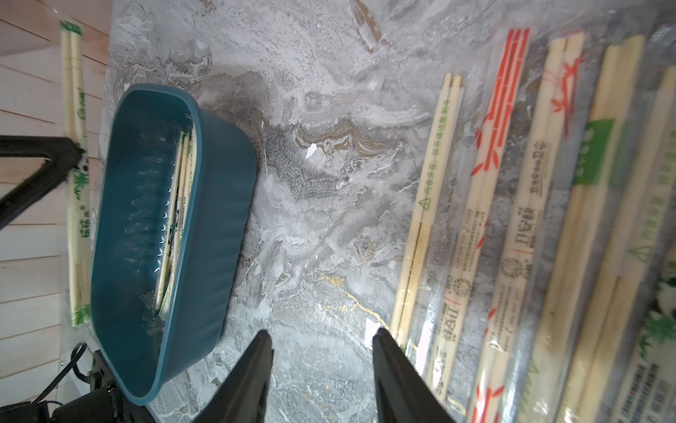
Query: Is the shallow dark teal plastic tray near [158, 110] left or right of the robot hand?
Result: left
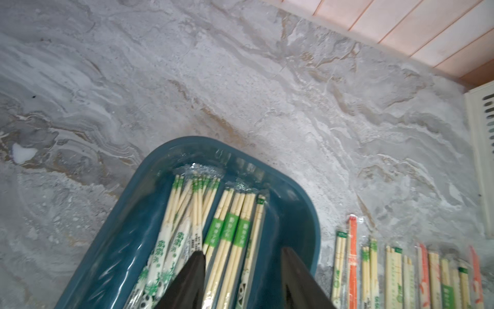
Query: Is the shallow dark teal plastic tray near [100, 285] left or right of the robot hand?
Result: left
